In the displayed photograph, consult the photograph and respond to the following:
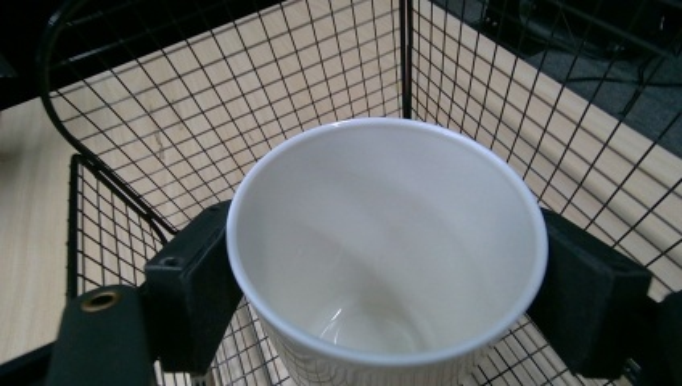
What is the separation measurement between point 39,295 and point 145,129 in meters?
0.17

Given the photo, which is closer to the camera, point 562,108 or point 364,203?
point 364,203

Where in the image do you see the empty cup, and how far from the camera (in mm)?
(386, 248), 119 mm

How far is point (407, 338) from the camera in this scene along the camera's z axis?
0.13 meters

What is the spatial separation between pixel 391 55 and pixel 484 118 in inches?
4.85

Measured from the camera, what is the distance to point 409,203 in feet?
0.33

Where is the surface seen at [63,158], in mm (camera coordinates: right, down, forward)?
(-271, -34, 339)

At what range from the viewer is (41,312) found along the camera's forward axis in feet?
0.80

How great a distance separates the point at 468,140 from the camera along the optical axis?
80 mm

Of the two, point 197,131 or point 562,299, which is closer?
point 562,299

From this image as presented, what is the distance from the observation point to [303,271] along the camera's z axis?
0.10 meters

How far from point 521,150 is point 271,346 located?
0.719 feet

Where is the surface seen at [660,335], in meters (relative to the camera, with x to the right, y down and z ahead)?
(0.051, 0.023, 0.056)

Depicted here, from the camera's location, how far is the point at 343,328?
130 millimetres

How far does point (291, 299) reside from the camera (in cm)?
9.9

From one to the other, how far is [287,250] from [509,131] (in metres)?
0.24

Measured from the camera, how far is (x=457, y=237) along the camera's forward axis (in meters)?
0.10

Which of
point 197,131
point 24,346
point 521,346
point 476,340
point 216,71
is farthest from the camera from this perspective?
point 216,71
